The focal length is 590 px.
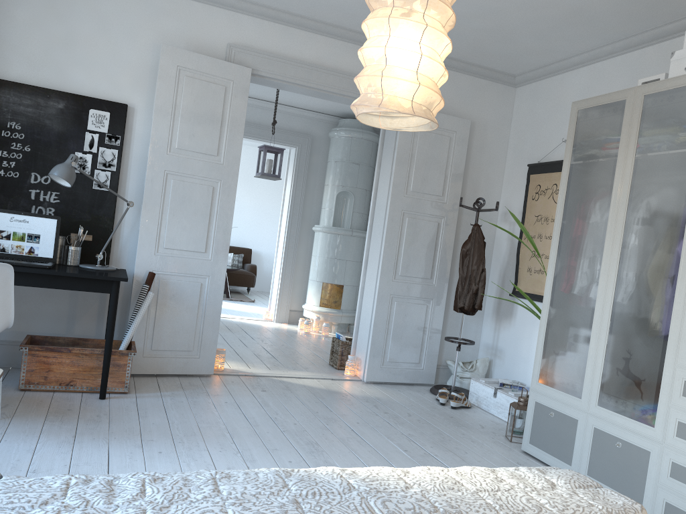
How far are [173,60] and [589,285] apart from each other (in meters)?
4.17

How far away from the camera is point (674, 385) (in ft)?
9.11

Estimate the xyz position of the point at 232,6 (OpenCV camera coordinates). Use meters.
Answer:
(-0.81, -1.93, 4.38)

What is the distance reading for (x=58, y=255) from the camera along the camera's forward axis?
155 inches

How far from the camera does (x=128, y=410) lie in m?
3.48

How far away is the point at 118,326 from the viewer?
4320mm

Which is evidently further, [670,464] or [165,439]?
[165,439]

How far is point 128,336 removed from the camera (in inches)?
155

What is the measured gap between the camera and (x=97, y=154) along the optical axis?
4120 millimetres

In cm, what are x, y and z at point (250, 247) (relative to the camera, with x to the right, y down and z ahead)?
(-183, -39, 1172)

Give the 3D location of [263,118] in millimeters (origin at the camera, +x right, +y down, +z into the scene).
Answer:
(-1018, -1914, 7616)

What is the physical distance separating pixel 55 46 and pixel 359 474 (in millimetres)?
3853

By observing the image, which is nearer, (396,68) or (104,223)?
(396,68)

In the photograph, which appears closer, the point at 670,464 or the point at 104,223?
the point at 670,464

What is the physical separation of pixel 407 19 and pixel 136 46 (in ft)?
9.47

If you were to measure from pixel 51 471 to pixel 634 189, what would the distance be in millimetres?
5226

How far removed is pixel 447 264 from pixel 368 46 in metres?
3.33

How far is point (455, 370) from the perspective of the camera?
16.4ft

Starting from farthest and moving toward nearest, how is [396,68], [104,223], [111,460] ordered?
[104,223], [111,460], [396,68]

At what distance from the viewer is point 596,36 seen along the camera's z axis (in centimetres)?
418

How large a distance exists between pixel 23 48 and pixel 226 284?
6.22 m

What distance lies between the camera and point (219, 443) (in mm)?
3147

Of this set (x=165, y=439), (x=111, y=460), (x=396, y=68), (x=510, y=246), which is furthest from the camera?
(x=510, y=246)
